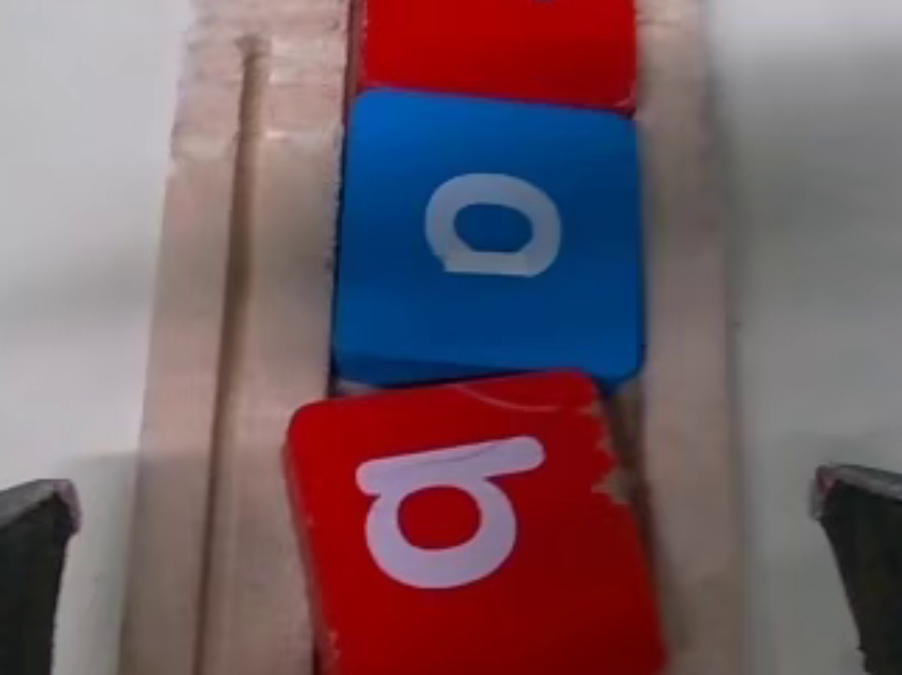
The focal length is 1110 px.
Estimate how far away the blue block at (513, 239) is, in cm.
11.8
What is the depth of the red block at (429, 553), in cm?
10.5
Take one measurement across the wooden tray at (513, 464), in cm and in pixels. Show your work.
True size ≈ 6.2 cm
Edges: (141, 464), (729, 464)
Apparent size = 729 - 141 = 588 px
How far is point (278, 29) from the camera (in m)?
0.13
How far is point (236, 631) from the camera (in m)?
0.11
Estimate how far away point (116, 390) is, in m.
0.12
